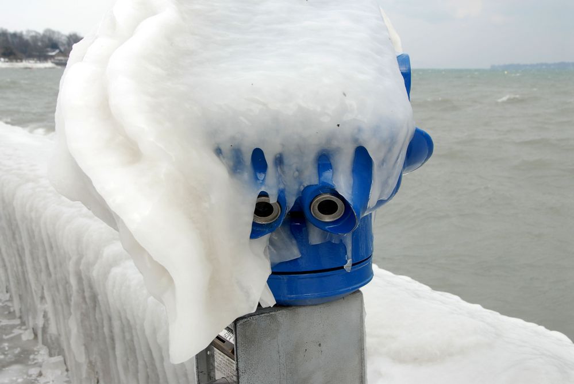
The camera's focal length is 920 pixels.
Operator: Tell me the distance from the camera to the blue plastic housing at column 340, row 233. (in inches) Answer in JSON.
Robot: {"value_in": 39.1}
